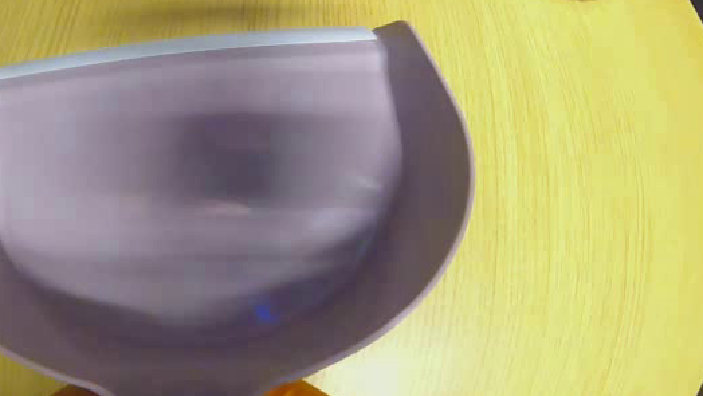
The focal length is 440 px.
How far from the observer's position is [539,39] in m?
0.24

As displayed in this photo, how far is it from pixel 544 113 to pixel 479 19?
0.07 meters

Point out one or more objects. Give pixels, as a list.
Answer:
- lilac dustpan (197, 206)

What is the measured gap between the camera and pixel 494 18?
23.5cm

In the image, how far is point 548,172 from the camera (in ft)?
0.73

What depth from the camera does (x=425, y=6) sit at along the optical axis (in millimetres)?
223

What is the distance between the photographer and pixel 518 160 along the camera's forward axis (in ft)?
0.71

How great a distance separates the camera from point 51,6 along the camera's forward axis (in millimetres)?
166

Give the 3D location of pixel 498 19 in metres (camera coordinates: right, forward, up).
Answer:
(0.101, 0.236, 0.116)

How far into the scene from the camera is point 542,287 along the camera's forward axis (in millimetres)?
210

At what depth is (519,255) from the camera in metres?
0.21

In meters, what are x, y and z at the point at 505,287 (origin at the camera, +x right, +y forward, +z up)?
(0.080, 0.203, -0.049)
